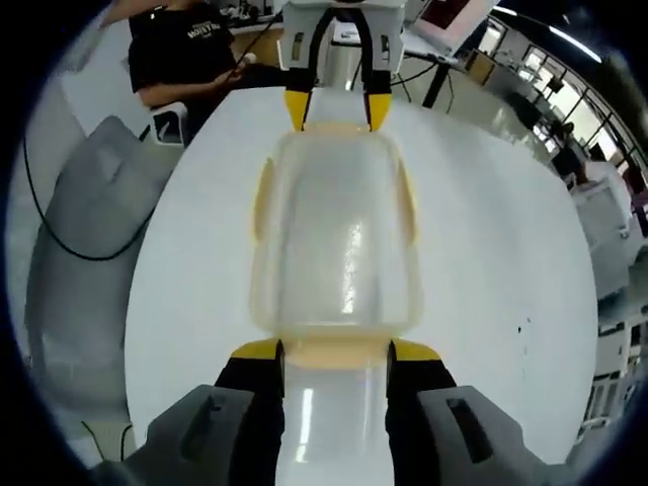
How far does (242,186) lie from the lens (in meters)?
0.27

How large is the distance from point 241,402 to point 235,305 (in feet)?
0.59

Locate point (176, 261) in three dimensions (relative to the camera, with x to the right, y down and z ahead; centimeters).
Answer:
(-20.0, 1.9, 22.2)

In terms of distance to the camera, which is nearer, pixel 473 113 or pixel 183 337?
pixel 183 337

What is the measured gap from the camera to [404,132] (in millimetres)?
348

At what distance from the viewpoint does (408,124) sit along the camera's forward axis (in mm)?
361

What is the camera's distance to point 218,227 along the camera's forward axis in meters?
0.24

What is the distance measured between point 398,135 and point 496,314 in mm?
341

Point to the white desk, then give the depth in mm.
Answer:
(486,253), 265 mm

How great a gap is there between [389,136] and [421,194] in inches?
5.21

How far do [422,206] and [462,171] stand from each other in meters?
0.14

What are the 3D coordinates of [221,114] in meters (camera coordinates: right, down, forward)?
(-0.228, -0.272, 0.337)

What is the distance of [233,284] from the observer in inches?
8.72

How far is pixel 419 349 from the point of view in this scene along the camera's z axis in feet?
0.28

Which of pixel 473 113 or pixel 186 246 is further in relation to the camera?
pixel 473 113

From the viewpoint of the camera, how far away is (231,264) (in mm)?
229

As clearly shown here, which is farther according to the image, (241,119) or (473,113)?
(473,113)

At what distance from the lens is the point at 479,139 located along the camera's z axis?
389 millimetres
